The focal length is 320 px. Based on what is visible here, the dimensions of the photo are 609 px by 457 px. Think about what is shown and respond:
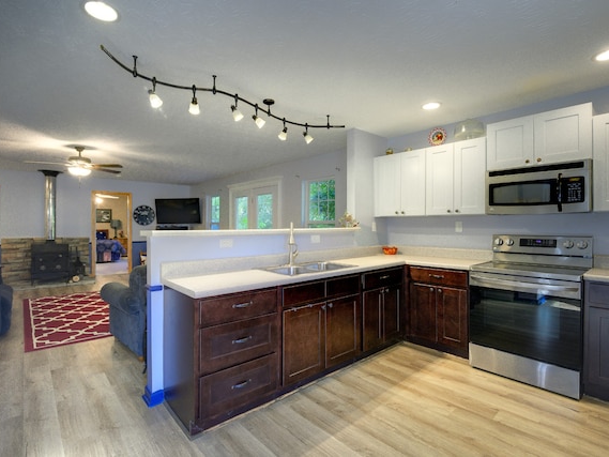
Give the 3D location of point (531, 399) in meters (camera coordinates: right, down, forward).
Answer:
(1.63, 1.23, 2.34)

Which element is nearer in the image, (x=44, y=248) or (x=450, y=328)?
(x=450, y=328)

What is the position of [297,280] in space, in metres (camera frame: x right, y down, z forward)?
(-0.05, 0.38, 2.32)

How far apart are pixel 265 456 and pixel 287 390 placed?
0.60 meters

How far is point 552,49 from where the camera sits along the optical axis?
2159 millimetres

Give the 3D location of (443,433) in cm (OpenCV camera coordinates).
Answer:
(84, 124, 195)

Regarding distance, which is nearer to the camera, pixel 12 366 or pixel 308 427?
pixel 308 427

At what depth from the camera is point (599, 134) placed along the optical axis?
2.50 meters

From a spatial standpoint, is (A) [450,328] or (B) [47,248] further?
(B) [47,248]

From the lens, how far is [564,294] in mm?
2380

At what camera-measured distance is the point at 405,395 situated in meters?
2.37

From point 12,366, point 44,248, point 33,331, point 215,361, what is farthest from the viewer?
point 44,248

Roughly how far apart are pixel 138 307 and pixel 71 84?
197 cm

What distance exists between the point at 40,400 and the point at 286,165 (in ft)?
15.4

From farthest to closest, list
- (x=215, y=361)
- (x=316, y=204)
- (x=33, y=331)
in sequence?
1. (x=316, y=204)
2. (x=33, y=331)
3. (x=215, y=361)

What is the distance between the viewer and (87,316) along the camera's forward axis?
174 inches

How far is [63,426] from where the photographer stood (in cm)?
199

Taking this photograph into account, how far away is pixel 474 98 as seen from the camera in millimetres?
2974

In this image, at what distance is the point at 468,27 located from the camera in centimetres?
191

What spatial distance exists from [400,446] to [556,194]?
2.30 metres

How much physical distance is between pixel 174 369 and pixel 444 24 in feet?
8.88

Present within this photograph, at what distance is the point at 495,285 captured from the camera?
2693mm

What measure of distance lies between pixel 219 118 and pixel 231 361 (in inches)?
103
